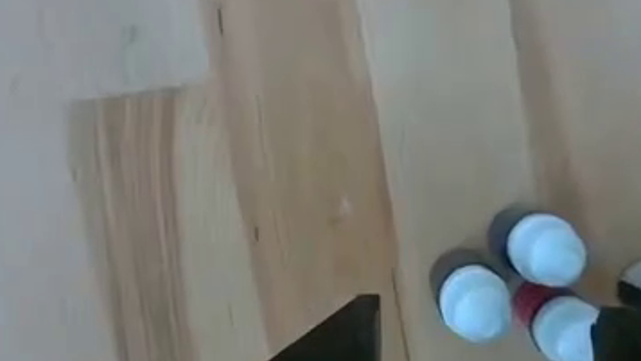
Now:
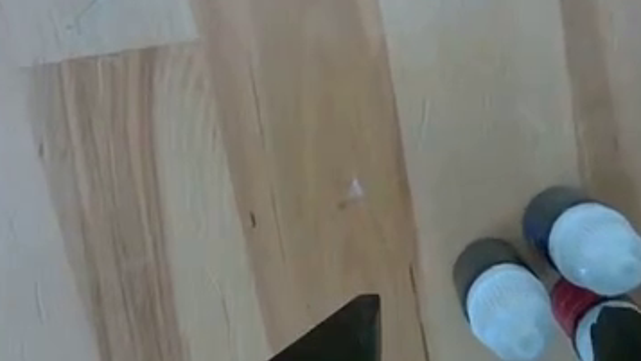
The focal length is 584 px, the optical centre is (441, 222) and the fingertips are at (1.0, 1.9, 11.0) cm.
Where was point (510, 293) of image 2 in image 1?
[476, 290]
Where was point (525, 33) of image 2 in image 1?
[487, 75]
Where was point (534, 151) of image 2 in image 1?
[497, 174]
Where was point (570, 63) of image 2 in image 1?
[525, 100]
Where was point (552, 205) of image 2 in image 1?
[510, 217]
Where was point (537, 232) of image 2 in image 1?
[499, 240]
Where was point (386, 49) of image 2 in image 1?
[371, 88]
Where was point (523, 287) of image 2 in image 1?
[486, 284]
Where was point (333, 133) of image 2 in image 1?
[326, 160]
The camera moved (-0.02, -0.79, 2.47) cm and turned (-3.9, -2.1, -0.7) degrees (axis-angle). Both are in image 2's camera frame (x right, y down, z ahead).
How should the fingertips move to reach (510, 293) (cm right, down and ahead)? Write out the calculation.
In image 1: (476, 290)
Lens distortion: small
Without the rotation = (476, 290) rotated by (3.9, 2.1, 0.7) degrees = (497, 251)
Disparity in y = 251 - 293 = -42 px
Pixels from centre = 251 - 222 = 29 px
Depth = (focal length * move down - pixels from centre * move ahead) / disparity = (584 * (-0.79) - 29 * 2.47) / (-42) = (-461.36 - 71.63) / (-42) = -532.99 / (-42) = 12.7 cm
Right of the camera = (x - centre x) * depth / focal length = (510 - 441) * 12.7 / 584 = 1.5 cm
Down from the camera = (y - centre y) * depth / focal length = (293 - 222) * 12.7 / 584 = 1.5 cm
Offset = (right, down, depth) - fingertips = (1.5, 1.5, 12.7) - (1.0, 1.9, 11.0) = (0.5, -0.4, 1.7) cm
Between the fingers? no
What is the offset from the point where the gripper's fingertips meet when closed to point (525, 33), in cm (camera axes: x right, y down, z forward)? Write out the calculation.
In image 1: (487, 75)
Lens distortion: small
Without the rotation = (487, 75) rotated by (3.9, 2.1, 0.7) degrees = (512, 32)
Disparity in x = 512 - 525 = -13 px
Pixels from centre = 512 - 441 = 71 px
Depth = (focal length * move right - pixels from centre * move ahead) / disparity = (584 * (-0.02) - 71 * 2.47) / (-13) = (-11.68 - 175.37) / (-13) = -187.05 / (-13) = 14.4 cm
Right of the camera = (x - centre x) * depth / focal length = (525 - 441) * 14.4 / 584 = 2.1 cm
Down from the camera = (y - centre y) * depth / focal length = (33 - 222) * 14.4 / 584 = -4.7 cm
Offset = (right, down, depth) - fingertips = (2.1, -4.7, 14.4) - (1.0, 1.9, 11.0) = (1.1, -6.6, 3.4) cm
Between the fingers? no
